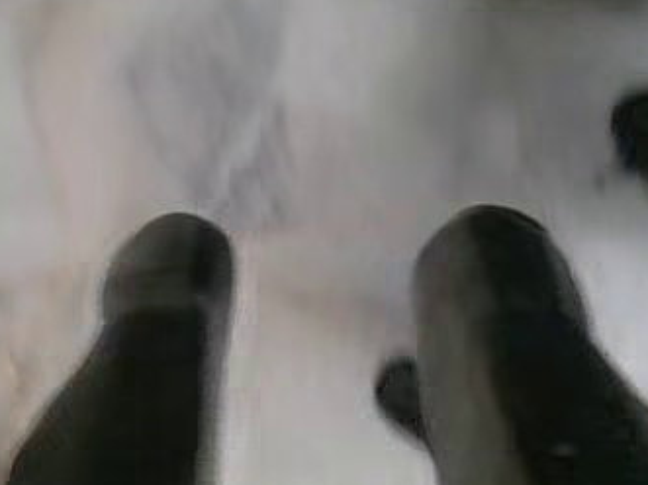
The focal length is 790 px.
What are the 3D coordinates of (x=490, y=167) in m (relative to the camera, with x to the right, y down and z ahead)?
(0.138, -0.063, 0.663)

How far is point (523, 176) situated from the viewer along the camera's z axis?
0.663 m

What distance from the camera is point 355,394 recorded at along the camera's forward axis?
2.156 ft

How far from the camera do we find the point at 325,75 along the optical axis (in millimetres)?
665

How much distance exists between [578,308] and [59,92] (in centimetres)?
64.1

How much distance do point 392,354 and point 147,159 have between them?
26.5 cm

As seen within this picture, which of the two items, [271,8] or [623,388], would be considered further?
[271,8]

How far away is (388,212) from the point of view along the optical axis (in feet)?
2.170

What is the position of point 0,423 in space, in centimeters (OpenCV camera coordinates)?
(-27.7, 15.6, 65.1)

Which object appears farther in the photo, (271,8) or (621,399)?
(271,8)

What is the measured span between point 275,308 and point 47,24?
1.037 feet

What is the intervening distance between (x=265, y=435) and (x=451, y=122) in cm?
30.5

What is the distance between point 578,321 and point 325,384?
583mm

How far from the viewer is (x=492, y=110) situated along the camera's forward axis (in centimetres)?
66.5

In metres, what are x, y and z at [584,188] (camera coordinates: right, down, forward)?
(0.215, -0.045, 0.664)

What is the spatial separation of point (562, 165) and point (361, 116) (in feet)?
0.564

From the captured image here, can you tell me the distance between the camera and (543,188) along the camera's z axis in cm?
66.3

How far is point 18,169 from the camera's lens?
656 millimetres

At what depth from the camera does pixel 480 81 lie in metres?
0.666

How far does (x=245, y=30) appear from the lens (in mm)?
665
